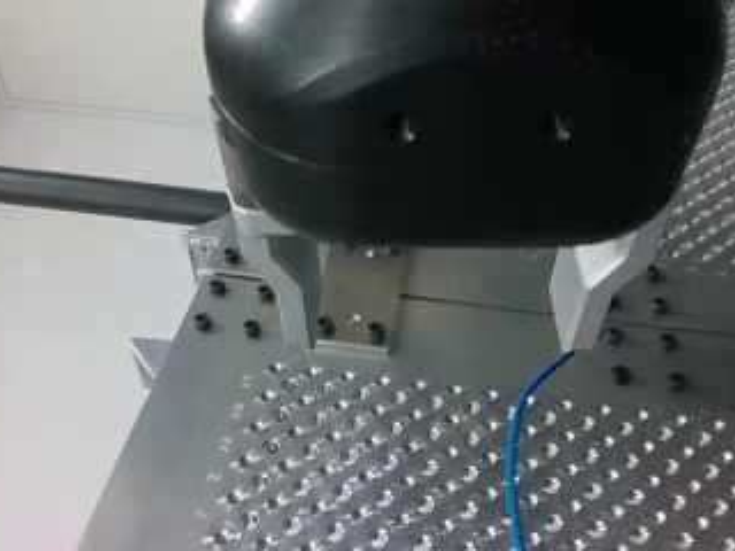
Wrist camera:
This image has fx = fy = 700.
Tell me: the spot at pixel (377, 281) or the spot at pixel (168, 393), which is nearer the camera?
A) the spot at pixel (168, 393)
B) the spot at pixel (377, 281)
A)
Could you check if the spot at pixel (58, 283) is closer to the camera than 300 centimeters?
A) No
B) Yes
B)
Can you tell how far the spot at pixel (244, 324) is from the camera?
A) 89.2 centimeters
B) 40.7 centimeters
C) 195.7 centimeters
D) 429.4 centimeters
B)
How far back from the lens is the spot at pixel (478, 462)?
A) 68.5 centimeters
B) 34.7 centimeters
B)
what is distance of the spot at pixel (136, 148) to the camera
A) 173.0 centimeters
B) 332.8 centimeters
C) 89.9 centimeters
A)
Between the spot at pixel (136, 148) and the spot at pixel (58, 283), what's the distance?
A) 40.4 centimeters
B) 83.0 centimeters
A)
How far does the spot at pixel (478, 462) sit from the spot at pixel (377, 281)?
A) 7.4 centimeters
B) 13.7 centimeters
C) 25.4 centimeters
B)
